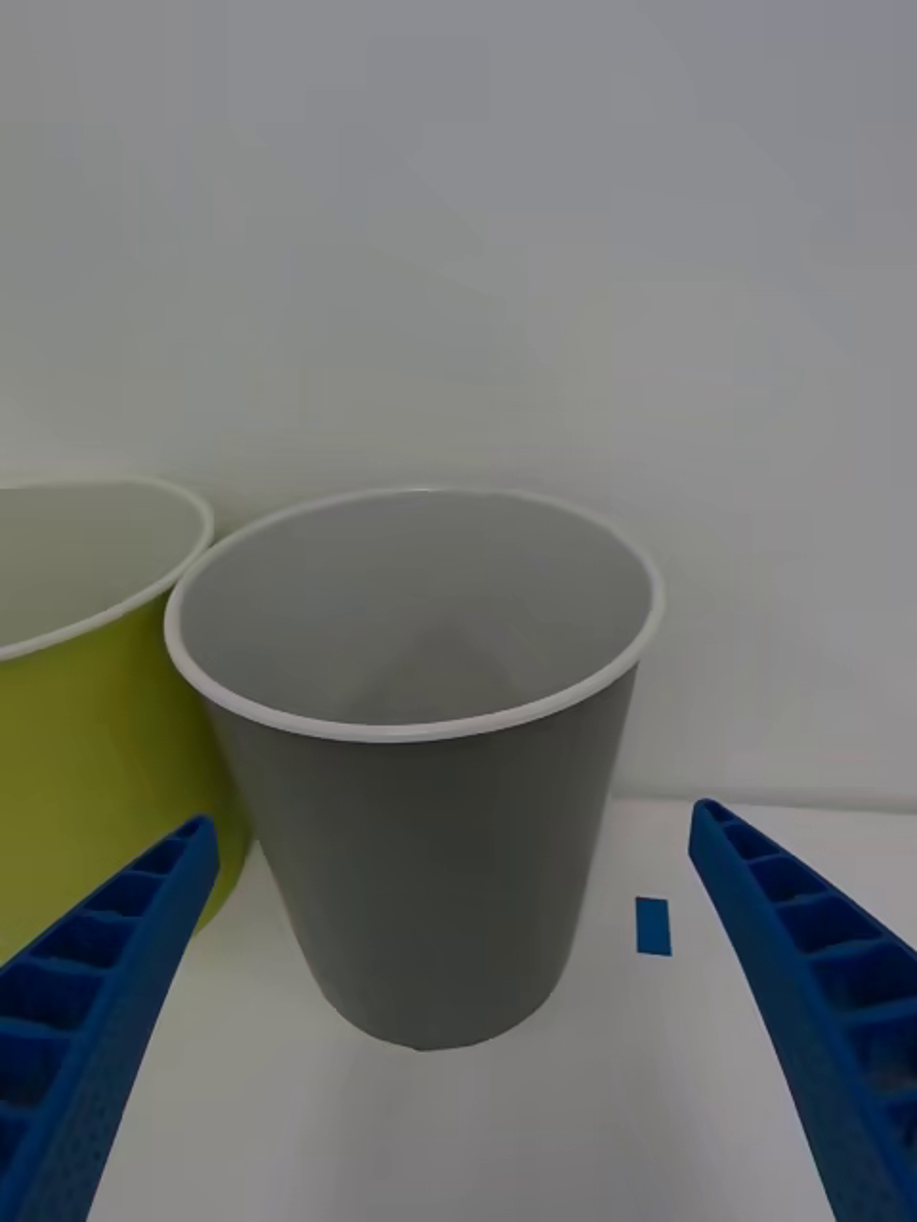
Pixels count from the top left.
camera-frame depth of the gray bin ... 27.5 centimetres
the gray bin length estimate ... 26.2 centimetres
